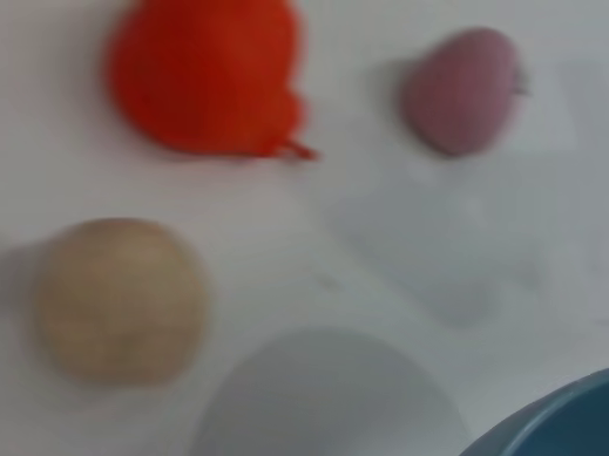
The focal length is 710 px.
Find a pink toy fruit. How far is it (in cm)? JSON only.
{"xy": [462, 90], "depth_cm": 34.3}
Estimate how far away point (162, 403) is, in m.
0.27
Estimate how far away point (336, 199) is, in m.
0.34
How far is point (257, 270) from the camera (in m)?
0.30
